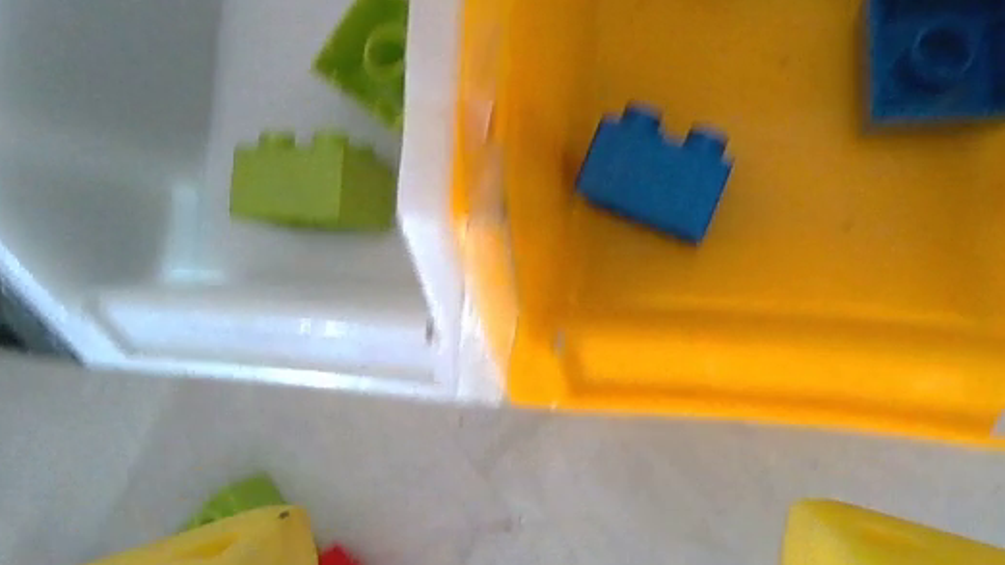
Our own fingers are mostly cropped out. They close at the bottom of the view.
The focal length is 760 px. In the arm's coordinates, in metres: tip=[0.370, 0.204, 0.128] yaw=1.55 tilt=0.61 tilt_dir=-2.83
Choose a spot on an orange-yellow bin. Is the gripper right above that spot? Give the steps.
Orange-yellow bin: pixel (774, 351)
Where the gripper would land: (637, 433)
Offset right in the picture ~ 0.033 m
Offset up in the picture ~ 0.022 m
Picture right, in the arm's axes = (cos(yaw), sin(yaw)) = (cos(1.55), sin(1.55)) = (0.021, 1.000)
Picture up, in the arm's axes = (-sin(yaw), cos(yaw)) = (-1.000, 0.021)
Move = offset right * picture right + offset up * picture up = 0.033 * (0.021, 1.000) + 0.022 * (-1.000, 0.021) = (-0.021, 0.033) m
Target = tip + move = (0.370, 0.204) + (-0.021, 0.033) = (0.349, 0.237) m
Distance to move = sqrt((-0.021)**2 + 0.033**2) = 0.039 m
Lined up (within 0.02 m)? 0.039 >= 0.02, so no
